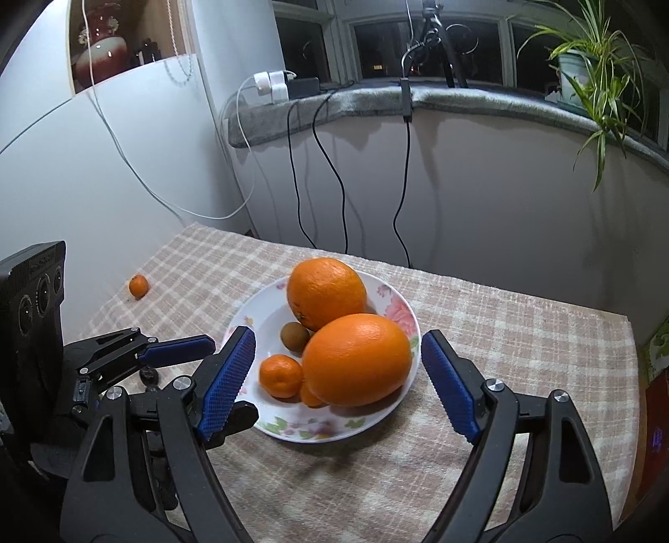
Prompt: The spot at x=355, y=412 and the spot at x=452, y=89: which one is nearer to the camera?
(A) the spot at x=355, y=412 (B) the spot at x=452, y=89
Response: (A) the spot at x=355, y=412

Prompt: What's the distance from my viewpoint to the spot at x=430, y=470?
(A) 137 mm (B) 241 mm (C) 78 mm (D) 426 mm
Response: (A) 137 mm

Prompt: How much distance lies between the spot at x=417, y=338 and the spot at x=452, y=89, point to point?
(A) 682 mm (B) 353 mm
Response: (B) 353 mm

Prompt: Where along the depth axis is the spot at x=255, y=474, counting from the camera?
(A) 84 mm (B) 460 mm (C) 148 mm (D) 261 mm
Response: (C) 148 mm

